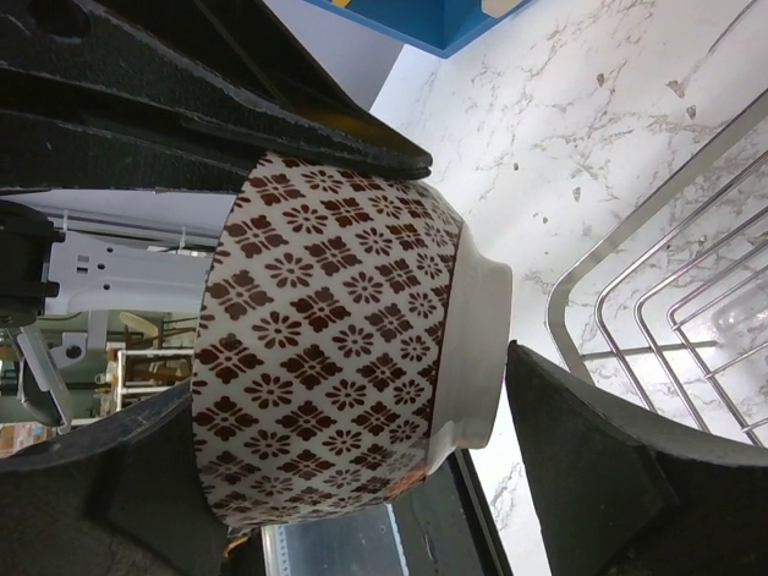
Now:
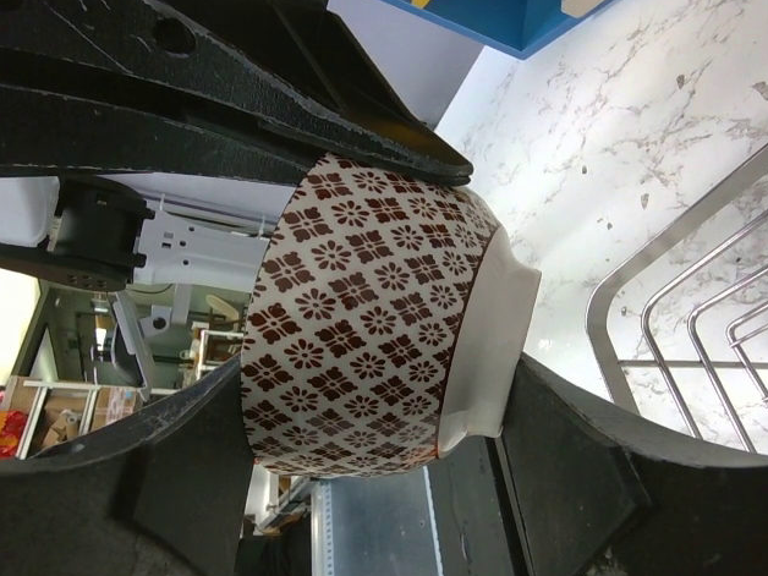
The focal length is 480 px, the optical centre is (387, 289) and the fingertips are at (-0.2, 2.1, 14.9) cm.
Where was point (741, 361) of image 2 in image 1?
[683, 342]
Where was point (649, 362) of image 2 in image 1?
[607, 353]
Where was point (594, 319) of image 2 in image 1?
[555, 317]
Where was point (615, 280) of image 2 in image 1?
[570, 277]
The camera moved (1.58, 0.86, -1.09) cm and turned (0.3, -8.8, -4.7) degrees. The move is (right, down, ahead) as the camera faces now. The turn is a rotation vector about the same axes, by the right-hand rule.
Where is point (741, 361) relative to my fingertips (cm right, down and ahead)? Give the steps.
In image 1: (683, 342)
Lens distortion: small
Without the rotation = (683, 342) rotated by (-0.3, 8.8, 4.7) degrees = (790, 381)
Disparity in x = 790 − 741 = 49 px
Pixels from centre = 790 − 387 = 403 px
Depth = (focal length × move right − pixels from centre × move ahead) / disparity = (480 × 1.58 − 403 × (-1.09)) / 49 = (758.4 − (-439.27)) / 49 = 1197.67 / 49 = 24.4 cm
Right of the camera ≈ 18.2 cm
Down from the camera ≈ 3.7 cm
Offset = (right, down, depth) − fingertips = (18.2, 3.7, 24.4) − (-0.2, 2.1, 14.9) = (18.4, 1.6, 9.5) cm
Between the fingers? no
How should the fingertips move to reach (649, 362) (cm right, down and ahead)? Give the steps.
In image 1: (607, 353)
Lens distortion: small
Without the rotation = (607, 353) rotated by (-0.3, 8.8, 4.7) degrees = (697, 384)
Disparity in x = 697 − 649 = 48 px
Pixels from centre = 697 − 387 = 310 px
Depth = (focal length × move right − pixels from centre × move ahead) / disparity = (480 × 1.58 − 310 × (-1.09)) / 48 = (758.4 − (-337.9)) / 48 = 1096.3 / 48 = 22.8 cm
Right of the camera = (x − centre x) × depth / focal length = (649 − 387) × 22.8 / 480 = 12.4 cm
Down from the camera = (y − centre y) × depth / focal length = (362 − 289) × 22.8 / 480 = 3.5 cm
Offset = (right, down, depth) − fingertips = (12.4, 3.5, 22.8) − (-0.2, 2.1, 14.9) = (12.6, 1.4, 7.9) cm
Between the fingers? no
